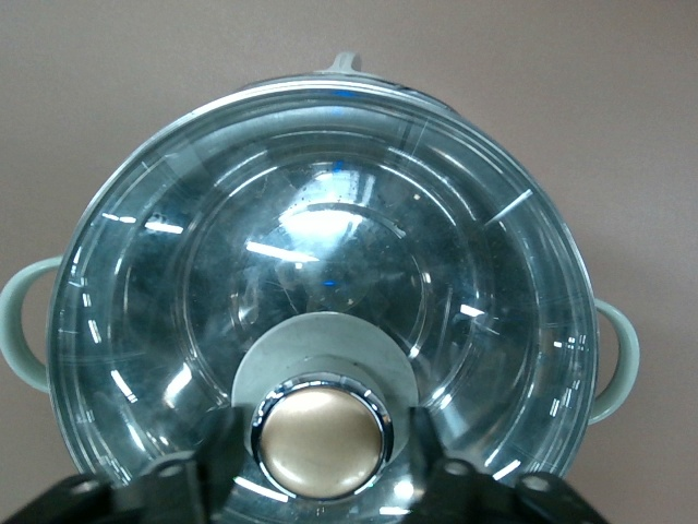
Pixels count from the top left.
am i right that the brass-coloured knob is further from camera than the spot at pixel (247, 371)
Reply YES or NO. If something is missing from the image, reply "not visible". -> NO
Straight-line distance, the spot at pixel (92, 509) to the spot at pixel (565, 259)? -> Best guess: 173 millimeters.
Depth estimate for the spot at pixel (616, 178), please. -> Around 315 millimeters.
